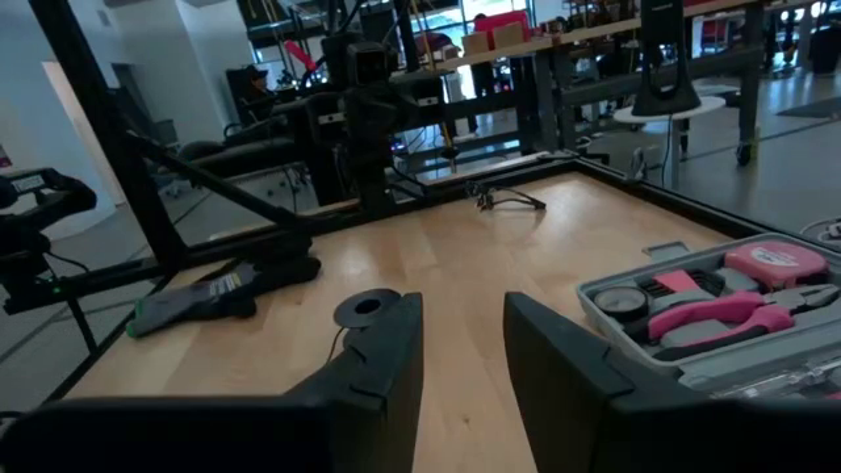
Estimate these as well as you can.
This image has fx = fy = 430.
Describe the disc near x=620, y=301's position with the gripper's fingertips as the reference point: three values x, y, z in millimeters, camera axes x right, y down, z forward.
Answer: (152, 34, 253)
